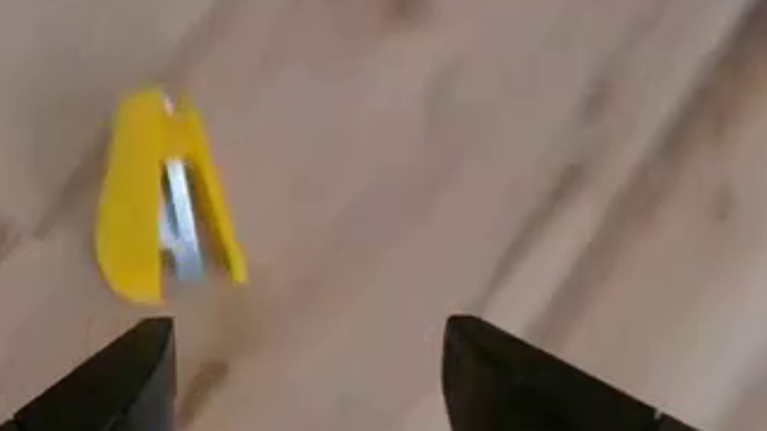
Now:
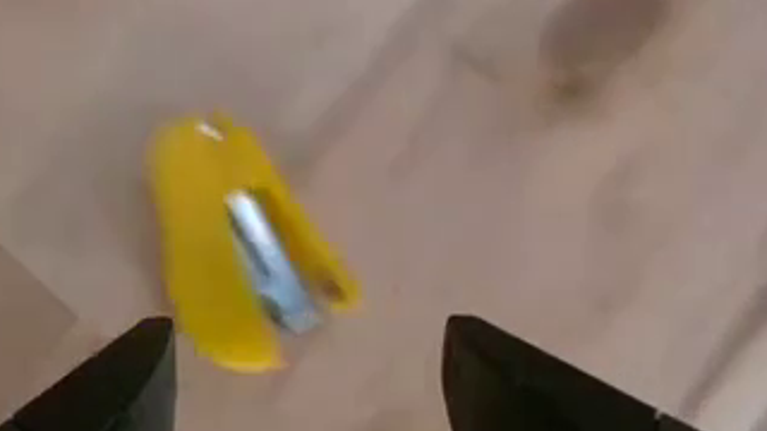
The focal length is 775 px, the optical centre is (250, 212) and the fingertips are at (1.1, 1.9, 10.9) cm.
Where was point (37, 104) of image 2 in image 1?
out of view
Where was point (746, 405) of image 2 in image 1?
[552, 265]
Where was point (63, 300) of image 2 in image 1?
out of view
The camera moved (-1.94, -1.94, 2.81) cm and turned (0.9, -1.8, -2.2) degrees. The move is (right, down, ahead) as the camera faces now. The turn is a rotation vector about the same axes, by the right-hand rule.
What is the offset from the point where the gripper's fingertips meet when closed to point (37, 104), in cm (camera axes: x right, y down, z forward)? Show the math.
Match in image 1: out of view, so can't triangulate
Estimated depth: about 13.7 cm
Right of the camera = (x - centre x) * depth / focal length = (37 - 250) * 13.7 / 775 = -3.8 cm
Down from the camera = (y - centre y) * depth / focal length = (104 - 212) * 13.7 / 775 = -1.9 cm
Offset = (right, down, depth) - fingertips = (-3.8, -1.9, 13.7) - (1.1, 1.9, 10.9) = (-4.9, -3.8, 2.8) cm
Between the fingers? no
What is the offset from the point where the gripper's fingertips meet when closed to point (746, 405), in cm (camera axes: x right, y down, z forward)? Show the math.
Match in image 1: (552, 265)
Lens distortion: small
With the camera's turn undone = (552, 265) rotated by (-0.9, 1.8, 2.2) degrees = (578, 290)
Disparity in x = 578 - 746 = -168 px
Pixels from centre = 578 - 250 = 328 px
Depth = (focal length * move right - pixels from centre * move ahead) / disparity = (775 * (-1.94) - 328 * 2.81) / (-168) = (-1503.5 - 921.68) / (-168) = -2425.18 / (-168) = 14.4 cm
Right of the camera = (x - centre x) * depth / focal length = (746 - 250) * 14.4 / 775 = 9.2 cm
Down from the camera = (y - centre y) * depth / focal length = (405 - 212) * 14.4 / 775 = 3.6 cm
Offset = (right, down, depth) - fingertips = (9.2, 3.6, 14.4) - (1.1, 1.9, 10.9) = (8.1, 1.7, 3.5) cm
Between the fingers? no
